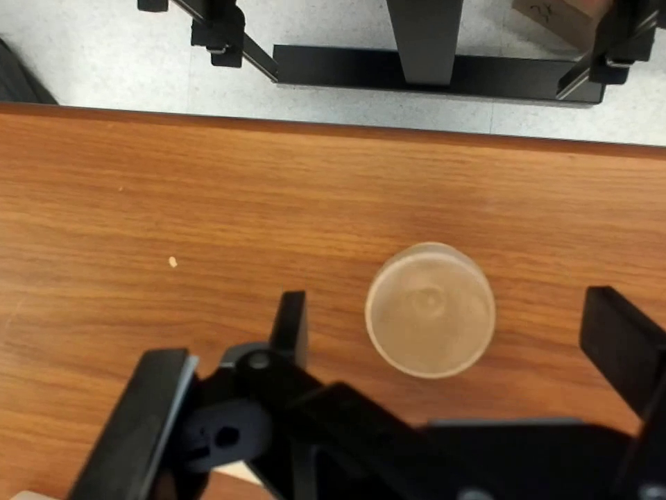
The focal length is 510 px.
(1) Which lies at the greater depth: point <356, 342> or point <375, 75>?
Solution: Point <375, 75>
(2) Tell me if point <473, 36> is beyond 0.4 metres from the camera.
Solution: Yes
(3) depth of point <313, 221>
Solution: 0.268 metres
